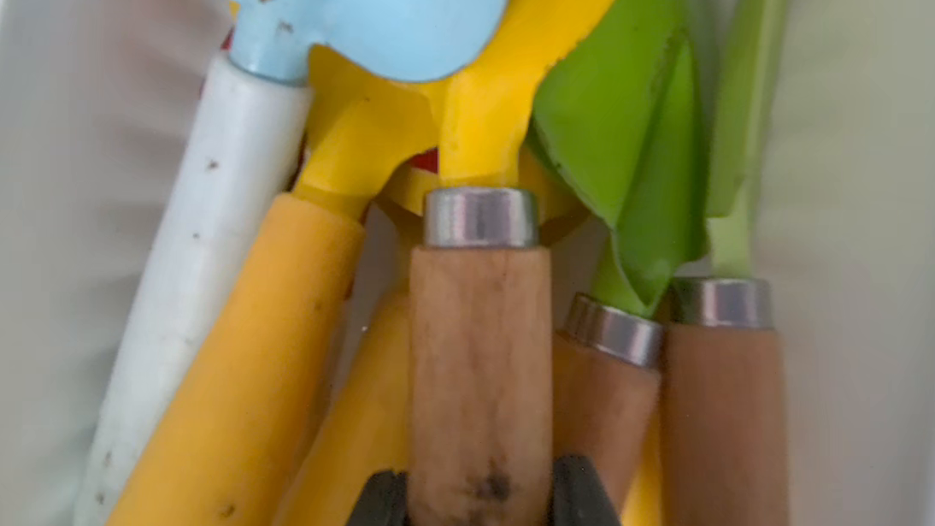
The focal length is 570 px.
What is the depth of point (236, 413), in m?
0.09
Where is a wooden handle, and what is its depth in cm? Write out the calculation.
Location: (479, 482)
Opposite edges: (409, 481), (551, 481)
Size in pixels = 551 − 409 = 142 px
Physical size ≈ 1.9 cm
Depth = focal length × physical size / size in pixels = 570 × 1.9 / 142 = 7.6 cm
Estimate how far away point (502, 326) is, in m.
0.08
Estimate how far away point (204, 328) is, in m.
0.10
